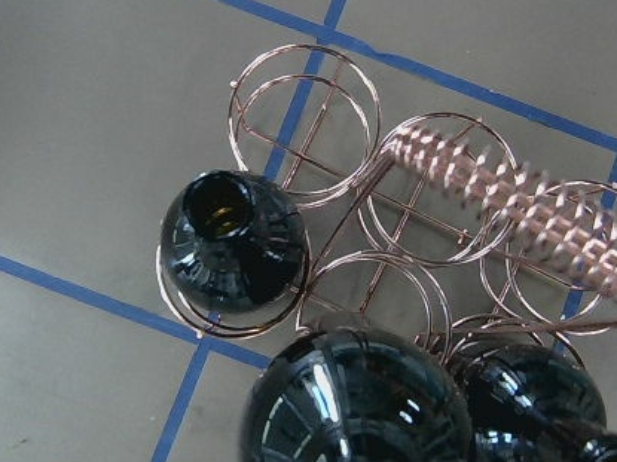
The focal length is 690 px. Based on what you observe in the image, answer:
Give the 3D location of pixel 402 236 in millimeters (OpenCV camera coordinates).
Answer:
(67, 4, 494)

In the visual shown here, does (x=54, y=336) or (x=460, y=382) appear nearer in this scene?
(x=460, y=382)

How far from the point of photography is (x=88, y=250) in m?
0.493

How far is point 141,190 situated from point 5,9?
16.6 cm

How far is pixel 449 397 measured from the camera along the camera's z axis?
20.8cm

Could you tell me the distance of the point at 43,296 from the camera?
0.490m

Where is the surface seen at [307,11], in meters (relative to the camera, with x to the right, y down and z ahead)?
(-0.001, -0.162, 0.509)

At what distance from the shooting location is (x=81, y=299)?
49.0cm

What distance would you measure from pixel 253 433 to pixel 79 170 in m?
0.345

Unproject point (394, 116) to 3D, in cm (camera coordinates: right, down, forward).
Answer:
(6.3, -8.4, 50.3)

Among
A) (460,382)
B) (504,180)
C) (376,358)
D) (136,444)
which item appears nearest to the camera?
(504,180)

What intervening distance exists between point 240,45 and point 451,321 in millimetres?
251

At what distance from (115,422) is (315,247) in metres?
0.188

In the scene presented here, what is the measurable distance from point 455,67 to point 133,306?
0.292 metres

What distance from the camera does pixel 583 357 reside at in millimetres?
490

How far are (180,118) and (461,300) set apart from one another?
0.794 ft

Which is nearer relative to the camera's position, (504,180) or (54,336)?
(504,180)

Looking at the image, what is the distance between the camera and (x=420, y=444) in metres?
0.179

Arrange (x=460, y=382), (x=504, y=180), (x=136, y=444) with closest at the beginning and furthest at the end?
(x=504, y=180) < (x=460, y=382) < (x=136, y=444)

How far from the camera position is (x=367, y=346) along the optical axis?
21.2 centimetres

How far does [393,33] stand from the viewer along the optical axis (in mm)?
508

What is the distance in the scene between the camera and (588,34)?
50.9 cm

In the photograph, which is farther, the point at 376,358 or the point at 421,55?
the point at 421,55
